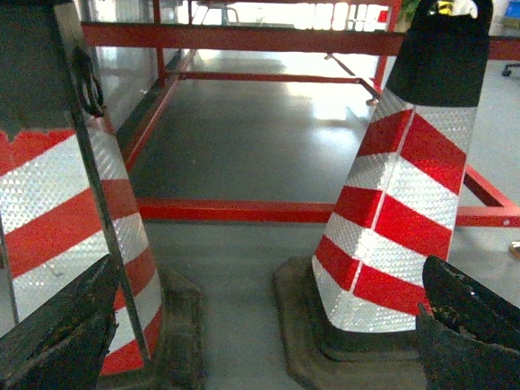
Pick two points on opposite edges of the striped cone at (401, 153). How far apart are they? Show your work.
Real size ~ 16.0 cm
Edge pixels: (364, 138), (462, 180)
Size in the image = sqrt((462 - 364)**2 + (180 - 138)**2) = 107 px
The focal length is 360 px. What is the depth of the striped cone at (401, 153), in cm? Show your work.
Distance from the camera = focal length * real size / size in the image = 360 * 16.0 / 107 = 53.8 cm
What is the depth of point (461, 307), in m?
0.083
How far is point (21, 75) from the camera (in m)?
0.377
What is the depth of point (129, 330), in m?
0.535
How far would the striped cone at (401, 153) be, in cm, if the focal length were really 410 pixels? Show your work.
Distance from the camera = focal length * real size / size in the image = 410 * 16.0 / 107 = 61.3 cm
